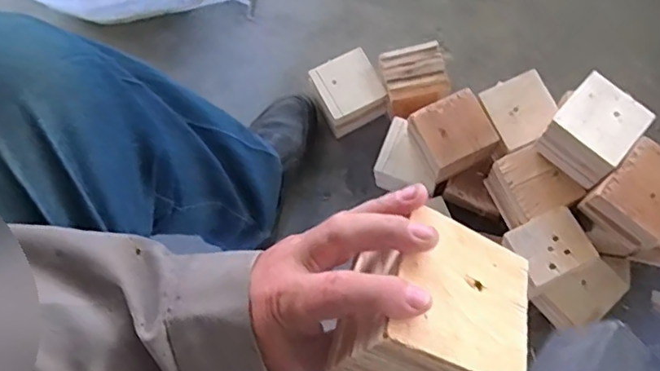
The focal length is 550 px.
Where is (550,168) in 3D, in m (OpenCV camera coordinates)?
(0.284, -0.022, 0.696)

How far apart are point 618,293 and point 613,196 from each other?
17.5cm

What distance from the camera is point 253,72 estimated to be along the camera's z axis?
3.196 feet

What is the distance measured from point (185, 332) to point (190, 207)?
30.7 cm

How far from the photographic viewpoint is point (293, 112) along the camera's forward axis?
88.9 centimetres

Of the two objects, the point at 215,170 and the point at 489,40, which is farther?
the point at 489,40

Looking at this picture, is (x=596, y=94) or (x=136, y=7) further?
(x=136, y=7)

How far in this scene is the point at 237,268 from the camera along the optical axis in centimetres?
34.1

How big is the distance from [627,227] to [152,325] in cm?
53.3

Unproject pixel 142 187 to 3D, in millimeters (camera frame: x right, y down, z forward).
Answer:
(-160, 3, 491)

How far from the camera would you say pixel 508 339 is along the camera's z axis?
1.005ft

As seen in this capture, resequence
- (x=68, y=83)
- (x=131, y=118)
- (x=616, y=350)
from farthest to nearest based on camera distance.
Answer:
(x=131, y=118) > (x=68, y=83) > (x=616, y=350)

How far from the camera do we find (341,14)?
981 millimetres

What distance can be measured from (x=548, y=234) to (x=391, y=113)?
0.311 meters

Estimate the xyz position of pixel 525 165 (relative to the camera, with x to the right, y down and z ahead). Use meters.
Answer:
(0.252, -0.026, 0.698)

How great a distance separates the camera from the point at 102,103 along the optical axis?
449mm

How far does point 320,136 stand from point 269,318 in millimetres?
609

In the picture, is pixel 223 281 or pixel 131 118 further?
pixel 131 118

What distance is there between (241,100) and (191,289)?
0.660 meters

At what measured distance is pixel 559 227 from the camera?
668 millimetres

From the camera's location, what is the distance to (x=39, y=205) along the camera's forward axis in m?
0.401

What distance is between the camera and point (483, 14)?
3.228 feet

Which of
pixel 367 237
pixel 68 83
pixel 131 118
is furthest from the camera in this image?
pixel 131 118
